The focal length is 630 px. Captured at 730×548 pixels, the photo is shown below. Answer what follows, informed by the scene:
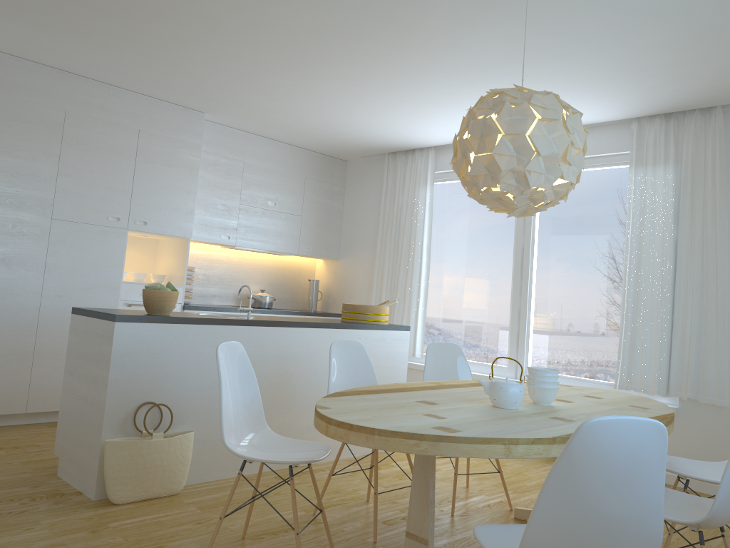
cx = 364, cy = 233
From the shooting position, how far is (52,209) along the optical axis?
15.8ft

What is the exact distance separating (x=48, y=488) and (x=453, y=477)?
8.01 ft

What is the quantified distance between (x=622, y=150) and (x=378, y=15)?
257 cm

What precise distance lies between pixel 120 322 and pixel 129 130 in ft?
7.97

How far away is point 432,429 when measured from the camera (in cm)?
209

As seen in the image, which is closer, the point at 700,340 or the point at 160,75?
the point at 700,340

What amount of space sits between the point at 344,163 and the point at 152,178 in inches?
98.1

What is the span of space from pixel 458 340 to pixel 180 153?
3099 millimetres

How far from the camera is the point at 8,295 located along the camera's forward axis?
4587mm

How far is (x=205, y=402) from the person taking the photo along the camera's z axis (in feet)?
12.1

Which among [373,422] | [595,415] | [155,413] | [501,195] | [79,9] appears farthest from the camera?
[79,9]

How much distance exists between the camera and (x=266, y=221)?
6.49 meters

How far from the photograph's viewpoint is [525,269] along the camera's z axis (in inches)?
220

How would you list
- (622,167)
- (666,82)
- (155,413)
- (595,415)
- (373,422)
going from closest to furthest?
(373,422), (595,415), (155,413), (666,82), (622,167)

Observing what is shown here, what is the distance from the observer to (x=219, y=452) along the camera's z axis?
12.3ft

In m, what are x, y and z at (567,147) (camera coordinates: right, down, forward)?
(0.90, -0.39, 2.80)

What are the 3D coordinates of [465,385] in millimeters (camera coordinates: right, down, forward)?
(526, 796, 3316)

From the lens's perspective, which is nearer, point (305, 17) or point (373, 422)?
point (373, 422)

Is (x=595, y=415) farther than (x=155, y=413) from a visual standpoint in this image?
No

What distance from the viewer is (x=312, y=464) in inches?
167

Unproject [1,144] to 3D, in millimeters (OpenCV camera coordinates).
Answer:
(-2632, -649, 4573)

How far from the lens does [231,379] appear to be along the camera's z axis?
278 centimetres

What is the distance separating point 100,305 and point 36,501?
2108 millimetres
